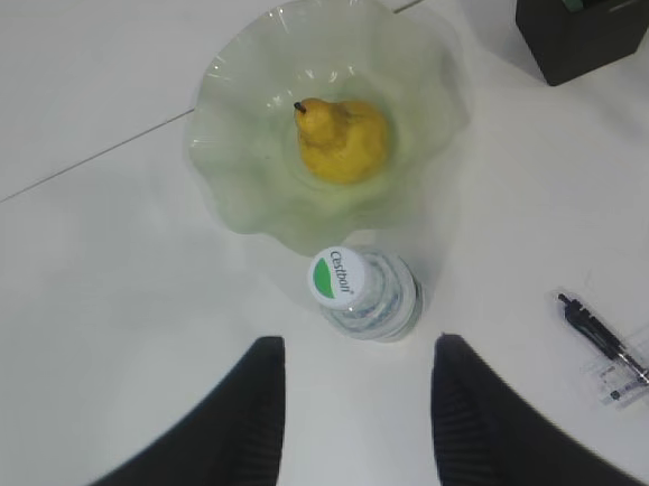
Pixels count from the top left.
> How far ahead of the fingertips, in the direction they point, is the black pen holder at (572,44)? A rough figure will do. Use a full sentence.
The remaining forward travel before the fingers are even with the black pen holder at (572,44) is 31 cm.
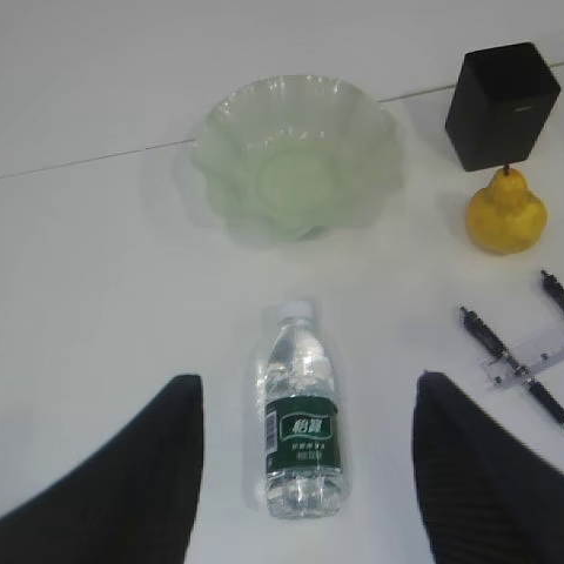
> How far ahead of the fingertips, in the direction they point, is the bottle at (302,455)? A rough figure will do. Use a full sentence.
The remaining forward travel before the fingers are even with the bottle at (302,455) is 26 cm.
